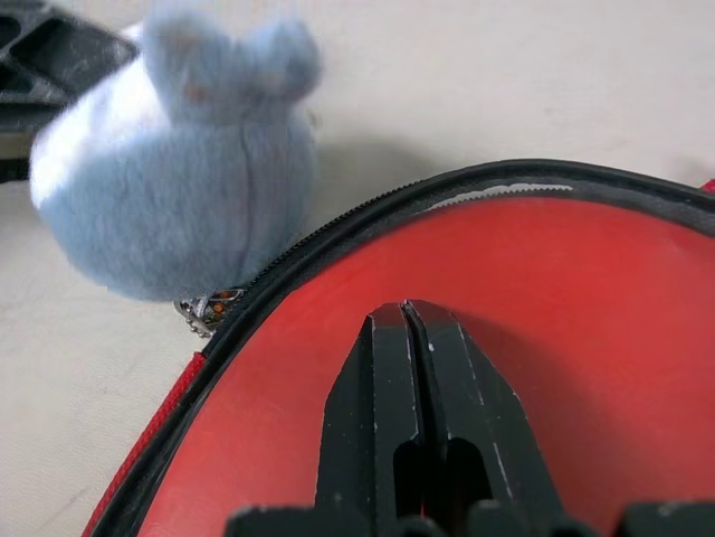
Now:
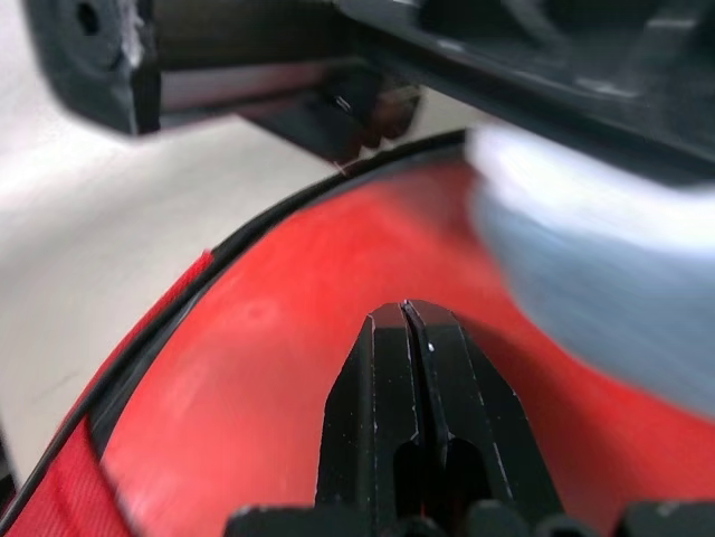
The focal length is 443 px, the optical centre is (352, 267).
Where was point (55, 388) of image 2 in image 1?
[70, 510]
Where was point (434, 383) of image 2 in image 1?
on the gripper
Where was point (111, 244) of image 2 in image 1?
[116, 332]
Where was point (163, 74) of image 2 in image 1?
moved
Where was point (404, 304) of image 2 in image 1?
on the gripper
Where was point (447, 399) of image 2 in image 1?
on the gripper
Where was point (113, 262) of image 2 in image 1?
[120, 353]
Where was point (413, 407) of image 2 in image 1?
on the gripper
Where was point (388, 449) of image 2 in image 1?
on the gripper
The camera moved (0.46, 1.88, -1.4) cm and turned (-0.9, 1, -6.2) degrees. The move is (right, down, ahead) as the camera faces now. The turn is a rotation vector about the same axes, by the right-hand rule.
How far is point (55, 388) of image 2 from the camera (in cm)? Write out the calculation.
Match in image 1: (70, 510)
Lens distortion: small
With the camera's turn undone = (70, 510) rotated by (0.9, -1, 6.2) degrees = (37, 472)
Parallax in y = 472 − 388 = 84 px
Pixels from centre = 472 − 267 = 205 px
Depth = (focal length × move down − pixels from centre × move ahead) / parallax = (443 × 1.88 − 205 × (-1.4)) / 84 = (832.84 − (-287)) / 84 = 1119.84 / 84 = 13.3 cm
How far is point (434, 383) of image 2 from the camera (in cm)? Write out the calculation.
Match in image 1: it moves with the camera, so can't triangulate
Depth ≈ 6.7 cm
